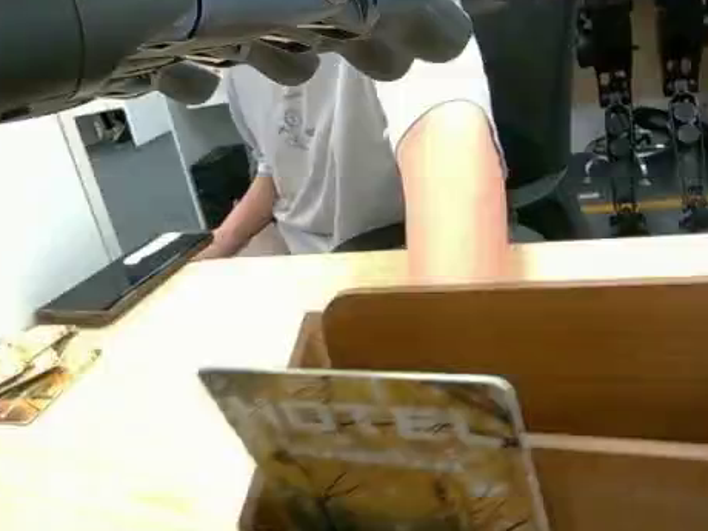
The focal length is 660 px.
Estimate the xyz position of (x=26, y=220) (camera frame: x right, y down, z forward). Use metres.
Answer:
(-0.274, -0.037, 0.529)

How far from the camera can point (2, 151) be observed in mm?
511

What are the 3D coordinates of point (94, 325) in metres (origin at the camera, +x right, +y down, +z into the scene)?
(-0.202, 0.047, 0.499)

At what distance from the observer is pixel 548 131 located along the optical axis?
763 mm

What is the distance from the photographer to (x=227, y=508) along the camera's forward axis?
29.5 centimetres

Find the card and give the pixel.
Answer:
[382, 459]

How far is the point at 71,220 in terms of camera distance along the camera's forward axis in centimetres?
57.0

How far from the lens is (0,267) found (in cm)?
50.6

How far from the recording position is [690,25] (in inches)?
70.01

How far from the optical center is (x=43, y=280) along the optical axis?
0.541m

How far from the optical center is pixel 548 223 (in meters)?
0.781
